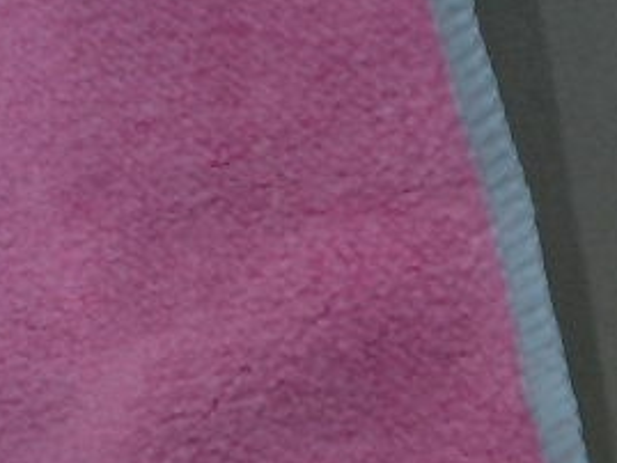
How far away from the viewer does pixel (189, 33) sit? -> 16.8cm
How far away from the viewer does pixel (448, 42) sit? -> 15.1cm
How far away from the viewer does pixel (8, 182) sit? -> 18.4cm
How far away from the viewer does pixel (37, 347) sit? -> 18.2cm
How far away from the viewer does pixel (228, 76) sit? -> 16.5cm
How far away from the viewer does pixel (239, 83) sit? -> 16.4cm
